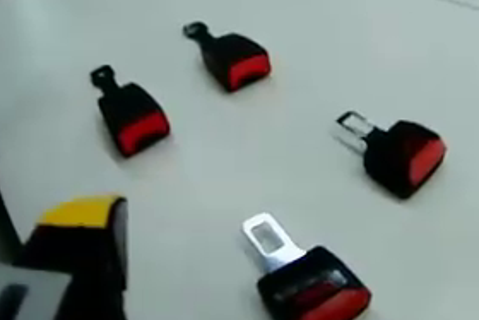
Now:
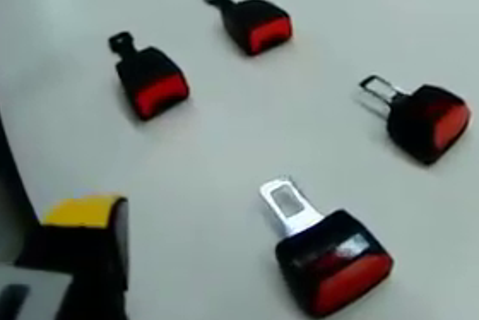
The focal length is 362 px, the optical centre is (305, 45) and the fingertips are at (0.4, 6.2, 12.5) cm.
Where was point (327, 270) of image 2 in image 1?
[308, 303]
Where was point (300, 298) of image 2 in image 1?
out of view
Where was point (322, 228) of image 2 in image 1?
[302, 263]
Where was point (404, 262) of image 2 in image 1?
[382, 295]
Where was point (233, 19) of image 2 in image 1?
[212, 54]
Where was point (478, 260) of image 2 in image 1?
[455, 290]
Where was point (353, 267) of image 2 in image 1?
[332, 301]
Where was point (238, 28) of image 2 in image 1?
[218, 63]
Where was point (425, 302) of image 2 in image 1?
out of view
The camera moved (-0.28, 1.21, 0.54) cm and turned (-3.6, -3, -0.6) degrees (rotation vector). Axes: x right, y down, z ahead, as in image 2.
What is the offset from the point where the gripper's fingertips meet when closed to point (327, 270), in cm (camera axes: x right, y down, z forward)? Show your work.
Match in image 1: (308, 303)
Lens distortion: too large to triangulate
Estimated depth ≈ 14.8 cm
Right of the camera ≈ 1.1 cm
Down from the camera ≈ 10.7 cm
From the fingertips = (right, down, depth) - fingertips = (1.1, 10.7, 14.8) - (0.4, 6.2, 12.5) = (0.7, 4.5, 2.3) cm
Between the fingers? no
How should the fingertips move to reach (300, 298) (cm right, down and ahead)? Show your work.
Match in image 1: out of view, so can't triangulate
Estimated depth ≈ 15.1 cm
Right of the camera ≈ -0.3 cm
Down from the camera ≈ 12.9 cm
From the fingertips = (right, down, depth) - fingertips = (-0.3, 12.9, 15.1) - (0.4, 6.2, 12.5) = (-0.7, 6.7, 2.6) cm
Between the fingers? no
